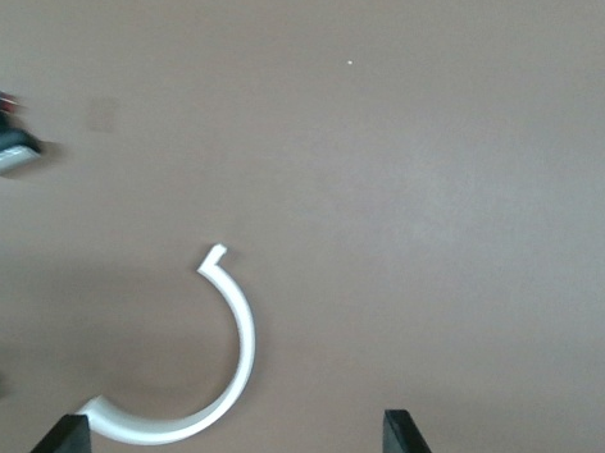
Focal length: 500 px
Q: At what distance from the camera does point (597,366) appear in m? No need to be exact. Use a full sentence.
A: Looking through the camera, point (597,366) is about 0.46 meters away.
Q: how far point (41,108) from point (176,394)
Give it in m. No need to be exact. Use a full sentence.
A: Taking depth into account, point (41,108) and point (176,394) are 0.27 meters apart.
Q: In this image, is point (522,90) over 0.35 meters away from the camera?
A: yes
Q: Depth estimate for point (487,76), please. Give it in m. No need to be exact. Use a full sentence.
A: Seen from the camera, point (487,76) lies at a depth of 0.45 meters.
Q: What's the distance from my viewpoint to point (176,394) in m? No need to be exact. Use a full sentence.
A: The distance from the camera to point (176,394) is 0.42 meters.
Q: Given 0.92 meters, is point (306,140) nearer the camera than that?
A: yes
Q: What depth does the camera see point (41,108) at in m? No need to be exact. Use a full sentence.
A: Point (41,108) appears at a camera distance of 0.40 meters.
